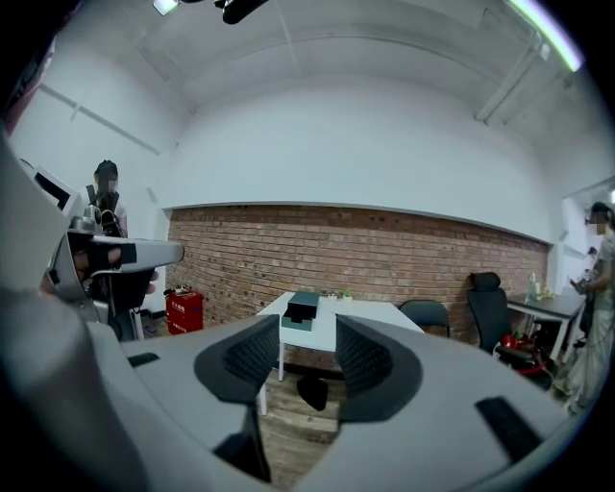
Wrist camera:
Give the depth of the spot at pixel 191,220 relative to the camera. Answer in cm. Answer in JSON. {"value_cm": 132.1}
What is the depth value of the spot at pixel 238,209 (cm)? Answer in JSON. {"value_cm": 121.3}
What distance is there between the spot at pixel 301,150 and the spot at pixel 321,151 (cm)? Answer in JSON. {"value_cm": 15.6}
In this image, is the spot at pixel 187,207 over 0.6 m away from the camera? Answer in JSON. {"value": true}
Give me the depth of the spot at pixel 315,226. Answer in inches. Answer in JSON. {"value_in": 42.6}
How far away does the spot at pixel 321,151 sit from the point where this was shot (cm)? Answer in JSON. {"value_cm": 97.0}
